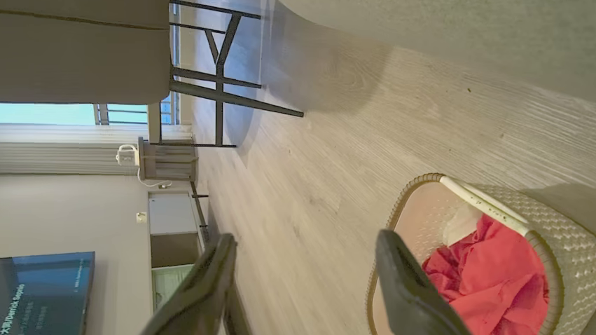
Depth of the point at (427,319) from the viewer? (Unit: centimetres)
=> approximately 7.2 cm
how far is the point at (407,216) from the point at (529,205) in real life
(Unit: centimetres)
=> approximately 14.8 cm
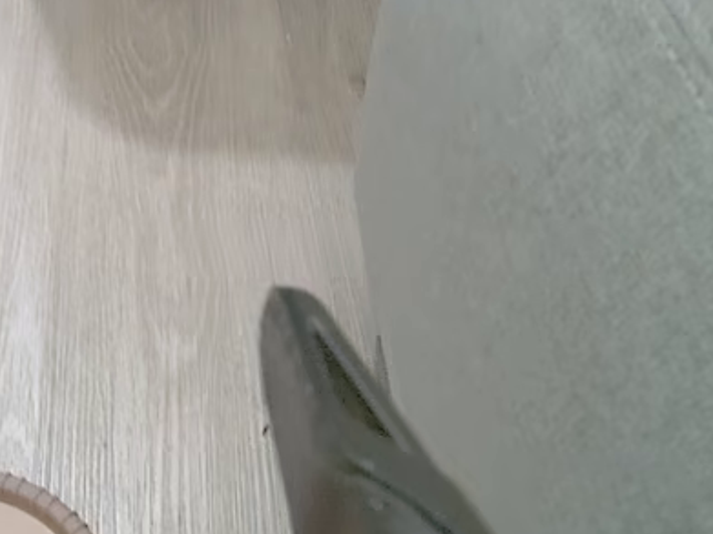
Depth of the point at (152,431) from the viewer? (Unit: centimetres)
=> approximately 53.6 cm
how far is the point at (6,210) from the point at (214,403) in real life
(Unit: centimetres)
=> approximately 21.4 cm
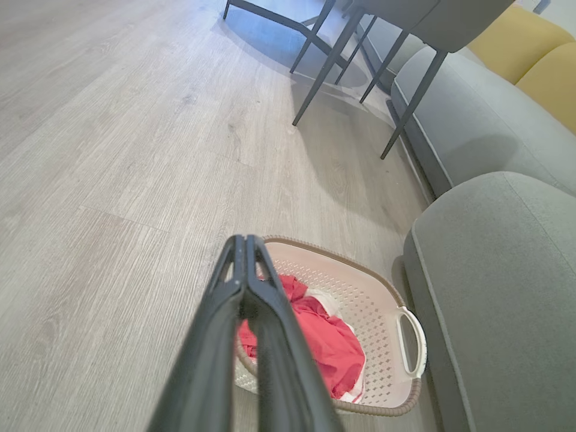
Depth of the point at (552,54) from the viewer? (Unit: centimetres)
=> approximately 166.4 cm
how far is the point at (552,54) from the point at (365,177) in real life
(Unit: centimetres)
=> approximately 153.0 cm
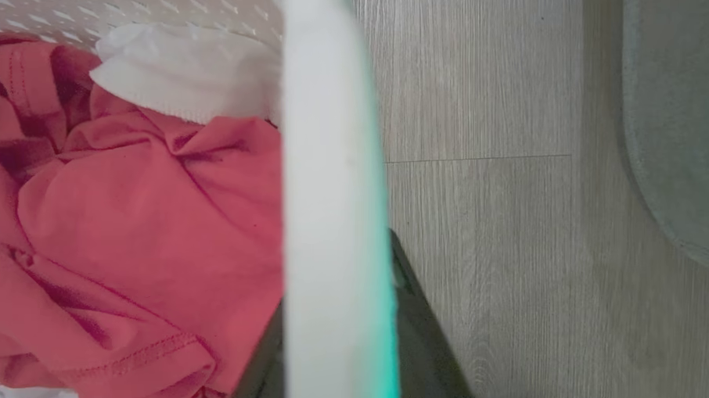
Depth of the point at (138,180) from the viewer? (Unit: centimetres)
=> approximately 15.6 cm
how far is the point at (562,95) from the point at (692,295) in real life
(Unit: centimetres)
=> approximately 21.4 cm
